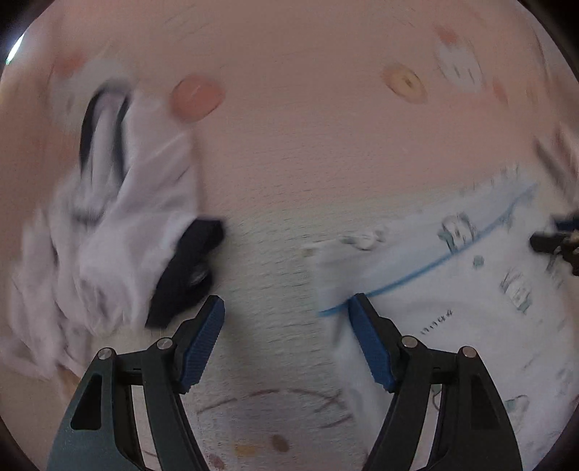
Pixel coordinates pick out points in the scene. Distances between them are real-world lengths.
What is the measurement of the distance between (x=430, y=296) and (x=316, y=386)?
0.288ft

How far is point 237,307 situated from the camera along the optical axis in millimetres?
135

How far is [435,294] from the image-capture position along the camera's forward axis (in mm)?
115

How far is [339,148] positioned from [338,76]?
0.397 feet

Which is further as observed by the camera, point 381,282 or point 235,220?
point 235,220

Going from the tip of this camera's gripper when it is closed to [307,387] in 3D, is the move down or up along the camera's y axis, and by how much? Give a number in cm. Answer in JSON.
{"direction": "down", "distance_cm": 5.0}

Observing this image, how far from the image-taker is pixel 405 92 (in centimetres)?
21.1

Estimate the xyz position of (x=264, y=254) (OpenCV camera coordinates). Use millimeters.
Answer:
(-15, 10, 149)

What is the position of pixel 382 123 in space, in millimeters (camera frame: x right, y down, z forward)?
(103, -126, 200)

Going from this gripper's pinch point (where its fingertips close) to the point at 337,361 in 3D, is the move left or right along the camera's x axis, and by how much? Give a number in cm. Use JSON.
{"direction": "right", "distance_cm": 2.9}

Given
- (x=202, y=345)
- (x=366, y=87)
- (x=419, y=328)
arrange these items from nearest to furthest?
(x=202, y=345) < (x=419, y=328) < (x=366, y=87)

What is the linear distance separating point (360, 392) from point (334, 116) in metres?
0.242

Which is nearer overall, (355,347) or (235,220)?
(355,347)

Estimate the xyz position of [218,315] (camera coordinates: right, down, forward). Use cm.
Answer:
(-3.5, 3.8, 10.5)

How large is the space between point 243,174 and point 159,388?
0.170 metres

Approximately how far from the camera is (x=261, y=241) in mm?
154

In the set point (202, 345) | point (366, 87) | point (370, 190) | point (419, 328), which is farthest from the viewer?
point (366, 87)

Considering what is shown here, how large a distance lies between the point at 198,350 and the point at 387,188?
0.169 m

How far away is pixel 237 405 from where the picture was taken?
0.346ft

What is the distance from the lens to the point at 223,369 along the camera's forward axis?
0.385ft

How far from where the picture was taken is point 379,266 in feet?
0.418

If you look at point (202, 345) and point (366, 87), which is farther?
point (366, 87)

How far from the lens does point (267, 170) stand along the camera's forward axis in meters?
0.183

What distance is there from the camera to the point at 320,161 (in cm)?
18.4

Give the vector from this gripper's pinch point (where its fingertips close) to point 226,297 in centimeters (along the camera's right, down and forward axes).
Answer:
(-3.9, 0.2, 0.7)

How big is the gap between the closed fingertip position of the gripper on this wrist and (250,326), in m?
0.029

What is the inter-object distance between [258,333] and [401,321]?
0.085 m
